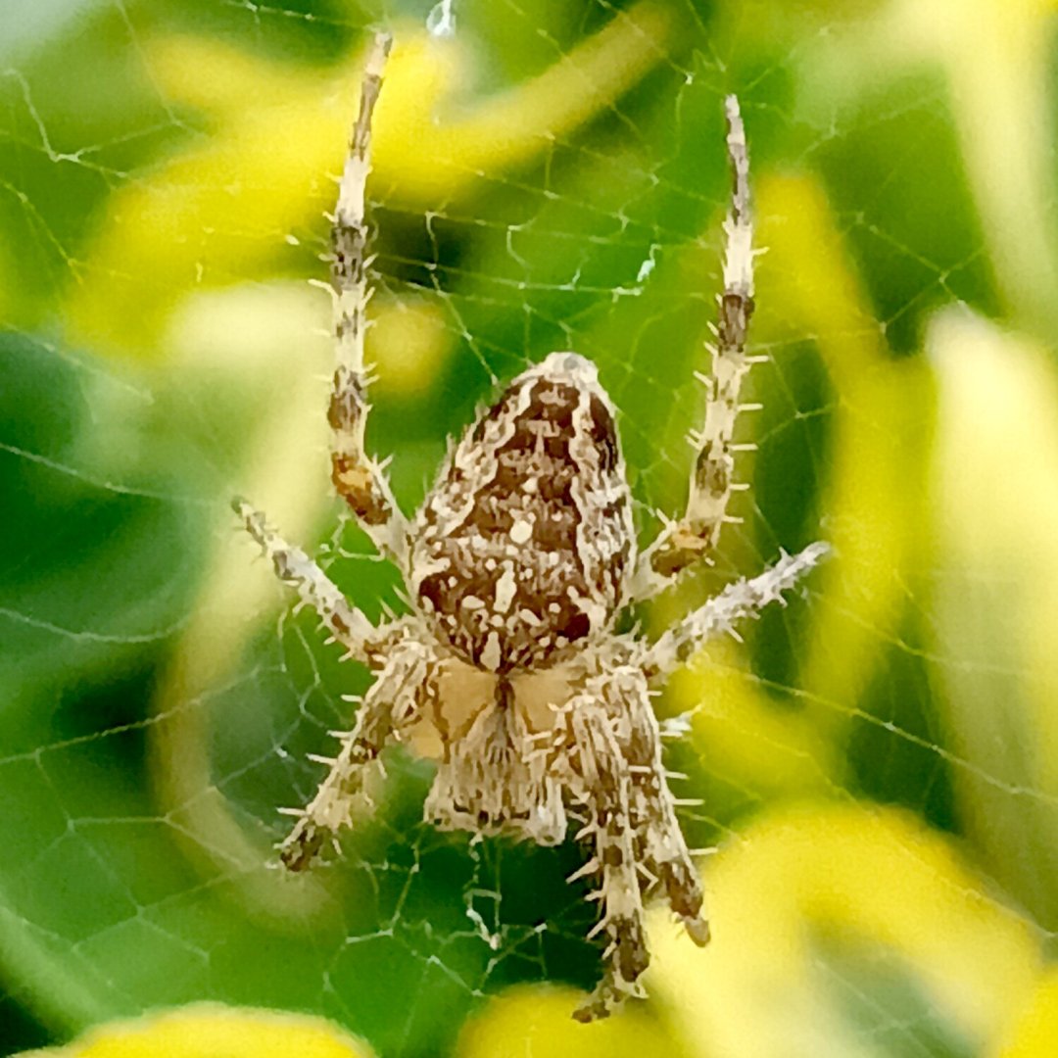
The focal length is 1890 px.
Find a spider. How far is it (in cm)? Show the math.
Pixel: (530, 597)
Endpoints: (382, 34), (582, 1019)
Span in the image = √((582 - 382)² + (1019 - 34)²) = 1005 px
Physical span ≈ 2.5 cm
Depth = focal length × physical span / span in the image = 1890 × 2.5 / 1005 = 4.7 cm
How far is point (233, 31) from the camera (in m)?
0.058
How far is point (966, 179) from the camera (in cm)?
5.6
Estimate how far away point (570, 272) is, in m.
0.057
